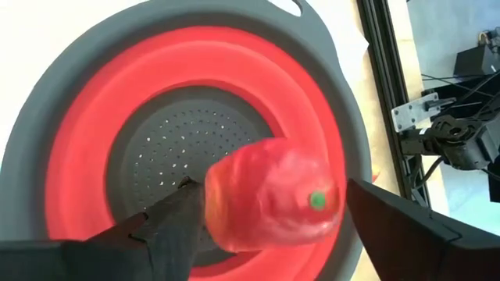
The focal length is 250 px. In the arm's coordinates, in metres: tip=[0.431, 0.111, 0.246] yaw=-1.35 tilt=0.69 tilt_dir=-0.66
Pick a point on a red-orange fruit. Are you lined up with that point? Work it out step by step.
Red-orange fruit: at (269, 195)
Spot straight below the gripper: (275, 186)
Error right in the image ~ -0.003 m
Error up in the image ~ -0.003 m
Image right, in the arm's axes = (cos(yaw), sin(yaw)) = (cos(-1.35), sin(-1.35)) = (0.219, -0.976)
Image up, in the arm's axes = (-sin(yaw), cos(yaw)) = (0.976, 0.219)
Move = error right * image right + error up * image up = -0.003 * (0.219, -0.976) + (-0.003) * (0.976, 0.219) = (-0.004, 0.002) m
New position = tip + move = (0.431, 0.111) + (-0.004, 0.002) = (0.427, 0.113) m
Length of the move = sqrt((-0.004)**2 + 0.002**2) = 0.004 m
Lined up (within 0.02 m)? 0.004 < 0.02, so yes
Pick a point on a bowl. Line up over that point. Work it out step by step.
Bowl: at (94, 125)
Spot straight below the gripper: (275, 186)
Error right in the image ~ -0.068 m
Error up in the image ~ 0.030 m
Image right, in the arm's axes = (cos(yaw), sin(yaw)) = (cos(-1.35), sin(-1.35)) = (0.219, -0.976)
Image up, in the arm's axes = (-sin(yaw), cos(yaw)) = (0.976, 0.219)
Move = error right * image right + error up * image up = -0.068 * (0.219, -0.976) + 0.030 * (0.976, 0.219) = (0.014, 0.073) m
New position = tip + move = (0.431, 0.111) + (0.014, 0.073) = (0.445, 0.184) m
Length of the move = sqrt(0.014**2 + 0.073**2) = 0.074 m
Already lined up (within 0.02 m)? 0.074 >= 0.02, so no
